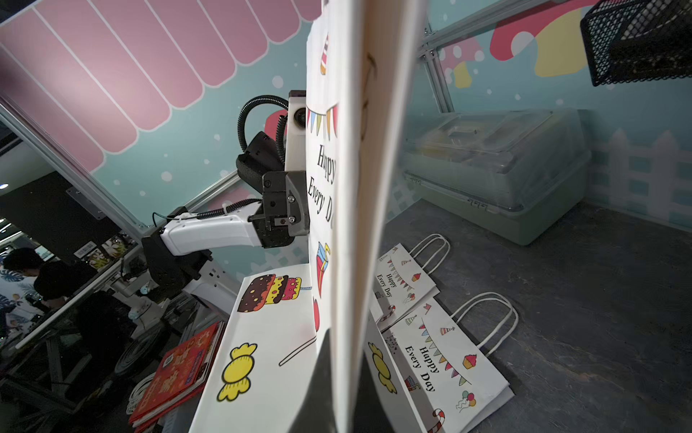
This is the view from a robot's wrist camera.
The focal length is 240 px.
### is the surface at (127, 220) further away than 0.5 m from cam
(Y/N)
Y

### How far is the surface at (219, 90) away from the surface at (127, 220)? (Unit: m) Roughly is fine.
0.44

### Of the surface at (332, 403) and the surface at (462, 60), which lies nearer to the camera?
surface at (332, 403)

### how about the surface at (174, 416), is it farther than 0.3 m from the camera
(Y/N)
Y

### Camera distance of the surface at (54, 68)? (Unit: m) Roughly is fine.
0.57

